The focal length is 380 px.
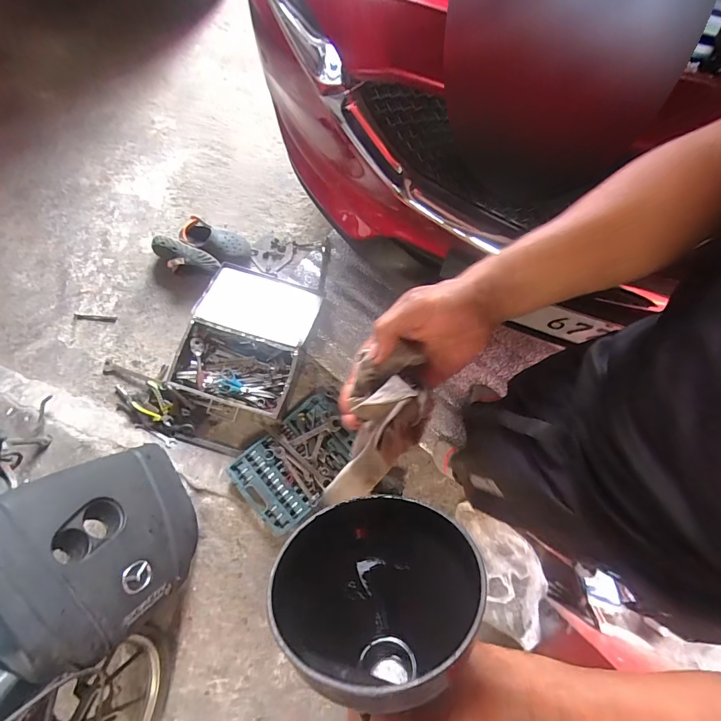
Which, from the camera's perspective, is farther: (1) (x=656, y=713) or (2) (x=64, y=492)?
(2) (x=64, y=492)

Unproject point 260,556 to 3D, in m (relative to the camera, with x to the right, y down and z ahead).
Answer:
(-0.312, 0.612, 1.204)

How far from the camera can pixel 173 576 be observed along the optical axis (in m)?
1.055

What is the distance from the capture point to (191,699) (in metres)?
1.130

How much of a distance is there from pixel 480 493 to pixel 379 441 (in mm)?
573

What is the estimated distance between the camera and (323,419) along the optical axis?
128.0 cm

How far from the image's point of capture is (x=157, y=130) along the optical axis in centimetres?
149.8

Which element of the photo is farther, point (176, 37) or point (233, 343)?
point (176, 37)

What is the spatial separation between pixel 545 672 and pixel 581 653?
871 mm

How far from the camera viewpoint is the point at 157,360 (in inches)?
53.48

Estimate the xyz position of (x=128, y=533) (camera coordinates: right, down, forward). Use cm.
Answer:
(-60.9, 45.4, 101.0)

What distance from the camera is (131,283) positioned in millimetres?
1409

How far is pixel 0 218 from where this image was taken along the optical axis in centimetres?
144.7

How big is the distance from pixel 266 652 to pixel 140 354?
1.048m

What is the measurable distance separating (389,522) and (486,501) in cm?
55.0

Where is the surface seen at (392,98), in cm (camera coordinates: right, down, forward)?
(5.1, -42.5, 62.4)

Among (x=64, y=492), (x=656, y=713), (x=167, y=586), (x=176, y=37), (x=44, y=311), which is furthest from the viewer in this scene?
(x=176, y=37)

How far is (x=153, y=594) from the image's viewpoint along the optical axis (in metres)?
0.985

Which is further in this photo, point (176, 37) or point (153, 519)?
point (176, 37)

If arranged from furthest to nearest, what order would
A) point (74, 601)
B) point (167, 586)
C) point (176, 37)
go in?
1. point (176, 37)
2. point (167, 586)
3. point (74, 601)

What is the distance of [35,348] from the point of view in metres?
1.375

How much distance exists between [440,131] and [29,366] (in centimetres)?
153.7

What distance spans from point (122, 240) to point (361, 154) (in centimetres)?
114.3
